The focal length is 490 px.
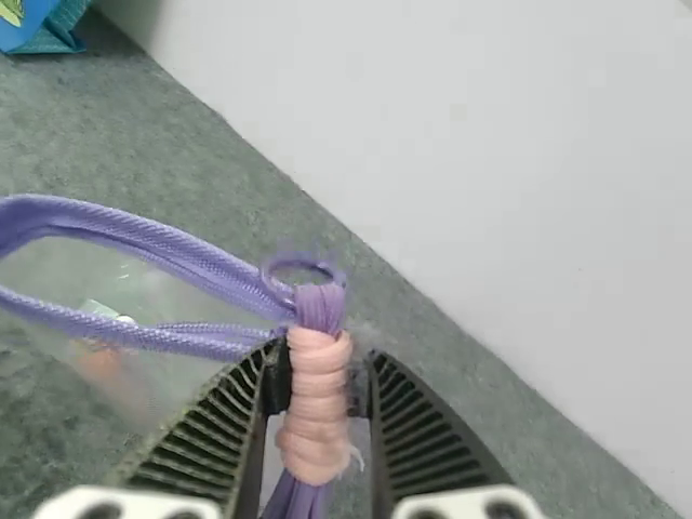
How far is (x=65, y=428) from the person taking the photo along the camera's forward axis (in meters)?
0.291

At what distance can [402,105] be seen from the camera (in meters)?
0.468

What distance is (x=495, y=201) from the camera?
18.54 inches

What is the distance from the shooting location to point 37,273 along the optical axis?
1.123 ft

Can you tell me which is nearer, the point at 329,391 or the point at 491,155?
the point at 329,391

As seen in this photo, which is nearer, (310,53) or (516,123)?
(516,123)

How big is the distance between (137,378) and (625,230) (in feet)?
1.352

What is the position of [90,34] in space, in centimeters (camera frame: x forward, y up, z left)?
(53.9, 25.0, 29.4)

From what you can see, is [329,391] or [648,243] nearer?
[329,391]

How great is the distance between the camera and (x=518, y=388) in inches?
20.85

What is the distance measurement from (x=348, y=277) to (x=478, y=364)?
0.168 meters

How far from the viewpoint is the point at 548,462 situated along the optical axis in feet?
1.581

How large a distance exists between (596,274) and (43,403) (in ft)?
1.481

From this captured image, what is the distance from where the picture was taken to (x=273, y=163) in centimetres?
56.0

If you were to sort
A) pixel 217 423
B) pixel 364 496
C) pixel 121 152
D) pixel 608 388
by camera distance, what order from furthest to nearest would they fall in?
1. pixel 608 388
2. pixel 121 152
3. pixel 364 496
4. pixel 217 423

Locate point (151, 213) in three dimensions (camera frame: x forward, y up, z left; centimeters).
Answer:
(42.6, 4.1, 17.8)

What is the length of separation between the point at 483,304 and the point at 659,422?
0.689 feet

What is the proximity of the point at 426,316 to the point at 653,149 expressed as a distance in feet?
0.848

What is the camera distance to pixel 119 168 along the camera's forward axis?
43.9 cm

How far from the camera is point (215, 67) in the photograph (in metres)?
0.540

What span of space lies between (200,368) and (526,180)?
32.2 cm

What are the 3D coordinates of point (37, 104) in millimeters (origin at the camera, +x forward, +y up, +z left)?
(438, 140, 287)

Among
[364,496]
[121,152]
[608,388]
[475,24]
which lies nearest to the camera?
[364,496]
